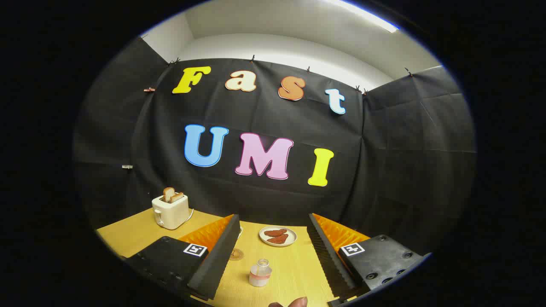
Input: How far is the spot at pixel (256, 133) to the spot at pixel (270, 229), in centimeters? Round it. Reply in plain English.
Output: Straight-line distance, the spot at pixel (256, 133) to the spot at pixel (270, 229): 66 centimeters.
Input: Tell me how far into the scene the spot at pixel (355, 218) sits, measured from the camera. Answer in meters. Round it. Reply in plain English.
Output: From the lens, the spot at pixel (355, 218) is about 0.85 meters away.
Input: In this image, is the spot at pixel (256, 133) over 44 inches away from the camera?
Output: nope
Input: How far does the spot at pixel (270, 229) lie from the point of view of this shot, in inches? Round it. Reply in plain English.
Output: From the lens, the spot at pixel (270, 229) is about 27 inches away.
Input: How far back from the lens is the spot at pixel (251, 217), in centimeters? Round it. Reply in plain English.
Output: Measured from the camera, the spot at pixel (251, 217) is 84 centimeters away.
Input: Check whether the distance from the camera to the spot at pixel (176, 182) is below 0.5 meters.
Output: nope
